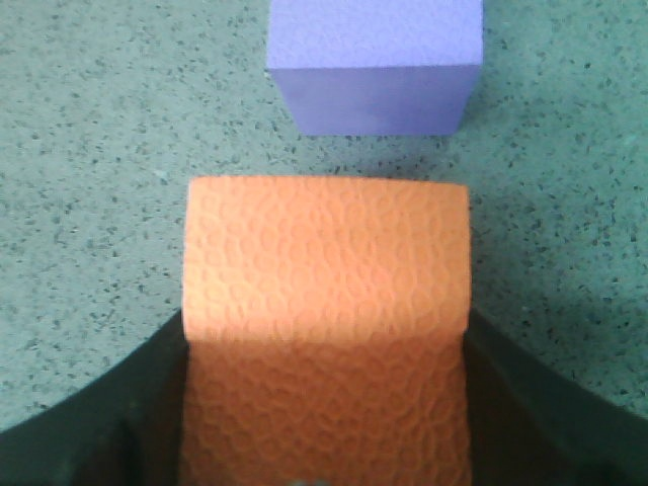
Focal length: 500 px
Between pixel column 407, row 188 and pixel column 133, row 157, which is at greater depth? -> Pixel column 133, row 157, I'd say.
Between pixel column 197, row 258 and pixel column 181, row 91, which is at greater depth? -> Pixel column 181, row 91, I'd say.
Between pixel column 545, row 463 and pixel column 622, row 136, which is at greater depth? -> Pixel column 622, row 136, I'd say.
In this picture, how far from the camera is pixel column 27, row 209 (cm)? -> It's about 21.3cm away.
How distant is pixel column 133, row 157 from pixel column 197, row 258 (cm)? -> 12.7cm or so.
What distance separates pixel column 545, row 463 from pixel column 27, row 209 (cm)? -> Roughly 21.6cm.
